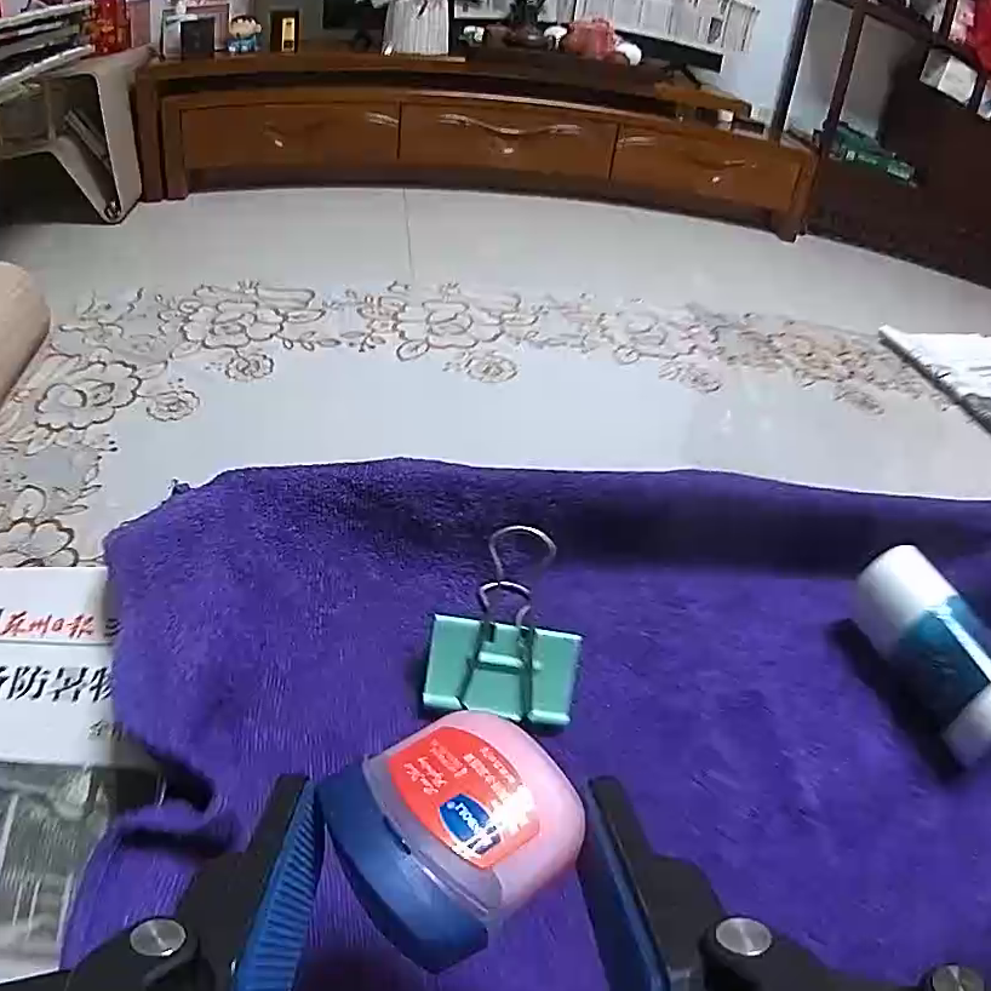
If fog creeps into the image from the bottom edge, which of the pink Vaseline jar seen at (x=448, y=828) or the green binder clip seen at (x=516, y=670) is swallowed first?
the pink Vaseline jar
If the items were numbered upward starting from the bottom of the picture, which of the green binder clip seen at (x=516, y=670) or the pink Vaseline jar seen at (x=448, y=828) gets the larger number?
the green binder clip
